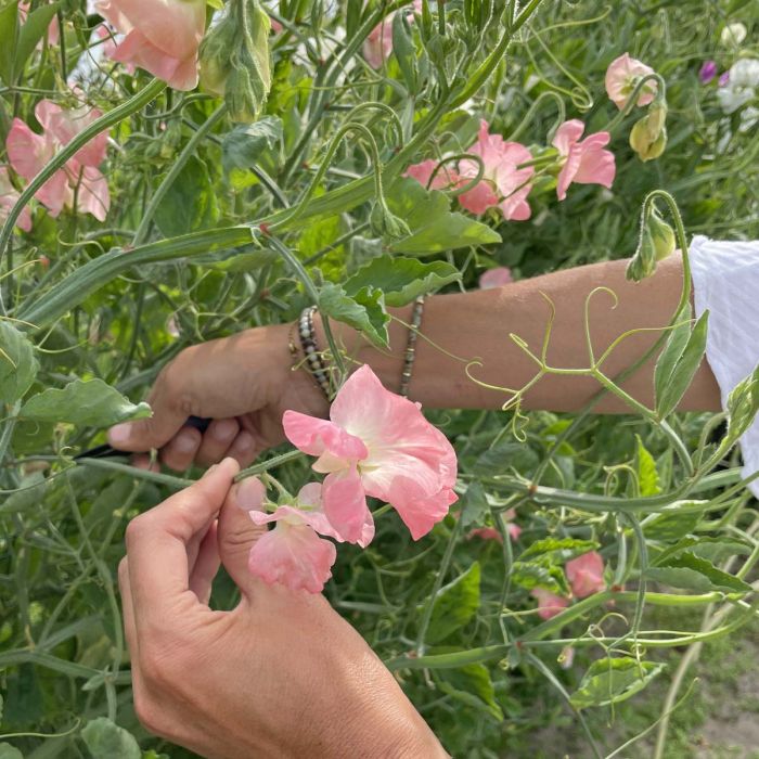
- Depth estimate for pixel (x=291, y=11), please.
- approximately 80.2 cm
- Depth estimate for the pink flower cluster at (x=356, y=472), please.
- approximately 61.7 cm
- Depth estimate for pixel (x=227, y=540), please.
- approximately 71.3 cm
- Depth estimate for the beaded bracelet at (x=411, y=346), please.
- approximately 82.8 cm
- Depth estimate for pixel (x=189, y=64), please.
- approximately 59.8 cm
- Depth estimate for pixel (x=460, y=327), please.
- approximately 83.4 cm
